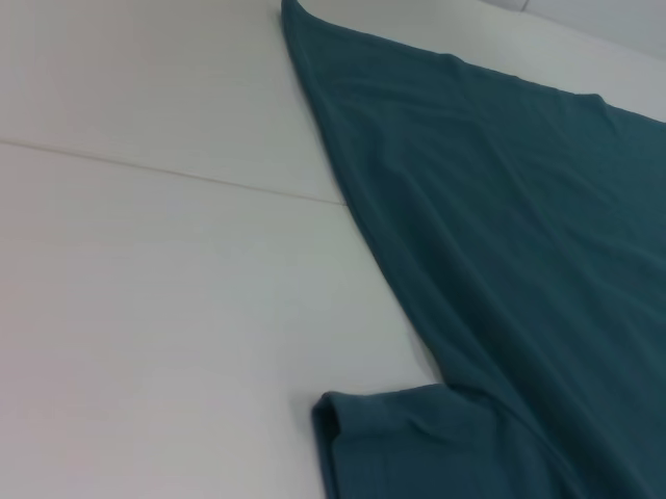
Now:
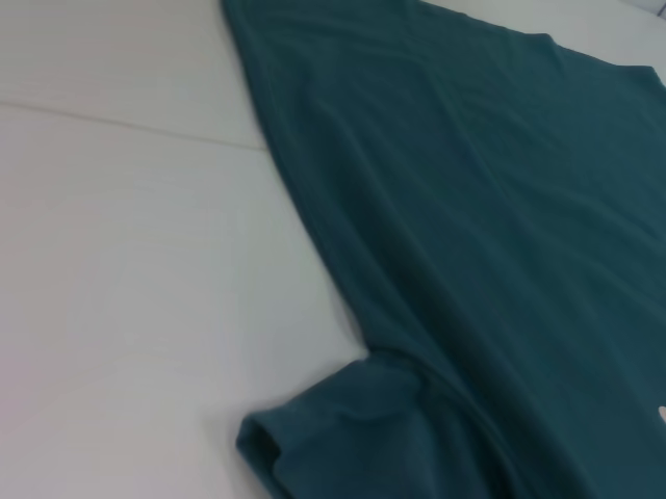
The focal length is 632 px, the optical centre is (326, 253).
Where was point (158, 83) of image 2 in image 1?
[247, 145]
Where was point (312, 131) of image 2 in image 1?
[383, 186]
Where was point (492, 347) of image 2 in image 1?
[563, 387]
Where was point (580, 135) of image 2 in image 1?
[635, 190]
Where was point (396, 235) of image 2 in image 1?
[466, 281]
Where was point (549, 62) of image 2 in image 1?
[601, 121]
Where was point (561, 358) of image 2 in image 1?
[629, 400]
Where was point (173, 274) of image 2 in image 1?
[270, 313]
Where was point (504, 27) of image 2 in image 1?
[555, 88]
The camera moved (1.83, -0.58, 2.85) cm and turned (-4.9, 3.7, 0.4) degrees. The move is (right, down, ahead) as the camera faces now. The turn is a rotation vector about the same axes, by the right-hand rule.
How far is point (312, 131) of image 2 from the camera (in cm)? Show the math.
In image 1: (383, 186)
Lens distortion: small
Without the rotation = (383, 186) rotated by (4.9, -3.7, -0.4) degrees = (342, 131)
Disparity in x = 342 - 312 = 30 px
Pixels from centre = 342 - 326 = 16 px
Depth = (focal length * move right - pixels from centre * move ahead) / disparity = (632 * 1.83 - 16 * 2.85) / 30 = (1156.56 - 45.6) / 30 = 1110.96 / 30 = 37.0 cm
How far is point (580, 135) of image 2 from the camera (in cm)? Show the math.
In image 1: (635, 190)
Lens distortion: small
Without the rotation = (635, 190) rotated by (4.9, -3.7, -0.4) degrees = (589, 135)
Disparity in x = 589 - 580 = 9 px, too small to triangulate
Estimated depth ≈ 53.4 cm
